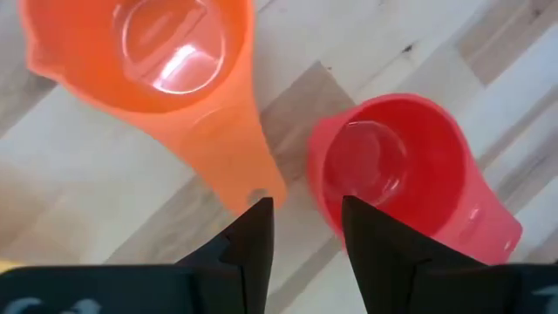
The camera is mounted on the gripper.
Prompt: In the gripper's own frame, what is the left/right and up/down move toward the orange cup @ [166, 61]?
Response: left: 0.075 m, up: 0.053 m

Prompt: Which way, and how far, should the hand shift sideways to be centered on the red cup @ [397, 174]?
Response: right: 0.062 m

Prompt: Forward distance along the gripper's axis, fingertips to the red cup @ [397, 174]?
Response: roughly 0.066 m

